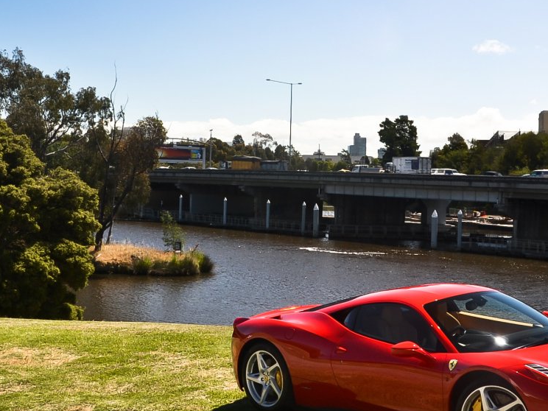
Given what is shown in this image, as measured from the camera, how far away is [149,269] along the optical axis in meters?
52.2

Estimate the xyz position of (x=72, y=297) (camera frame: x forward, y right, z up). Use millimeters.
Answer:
(30377, -6924, -3111)

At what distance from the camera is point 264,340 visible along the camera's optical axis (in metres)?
8.96

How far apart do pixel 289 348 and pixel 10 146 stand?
80.4 ft

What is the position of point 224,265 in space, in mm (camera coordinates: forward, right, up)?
(57013, -3226, -3799)

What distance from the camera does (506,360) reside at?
7291 millimetres

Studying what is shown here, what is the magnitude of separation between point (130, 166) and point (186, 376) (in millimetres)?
54420

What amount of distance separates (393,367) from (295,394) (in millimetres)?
1272

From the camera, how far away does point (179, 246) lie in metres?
55.9

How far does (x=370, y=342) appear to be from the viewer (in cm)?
814

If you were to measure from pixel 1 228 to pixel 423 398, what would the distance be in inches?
908

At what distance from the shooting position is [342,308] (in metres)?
8.65

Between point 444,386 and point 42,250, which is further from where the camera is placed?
point 42,250

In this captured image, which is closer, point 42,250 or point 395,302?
point 395,302

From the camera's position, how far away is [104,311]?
123 feet

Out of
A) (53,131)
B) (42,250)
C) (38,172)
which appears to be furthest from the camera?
(53,131)

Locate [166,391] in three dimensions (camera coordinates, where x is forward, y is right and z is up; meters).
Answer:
(10.01, -1.20, -2.06)

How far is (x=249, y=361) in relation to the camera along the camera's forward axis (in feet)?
29.9

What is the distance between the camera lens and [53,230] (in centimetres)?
2972

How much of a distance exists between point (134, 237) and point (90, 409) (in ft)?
223

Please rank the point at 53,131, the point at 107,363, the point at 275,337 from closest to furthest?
the point at 275,337
the point at 107,363
the point at 53,131

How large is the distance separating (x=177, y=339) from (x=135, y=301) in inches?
1103

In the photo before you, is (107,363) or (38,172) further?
(38,172)
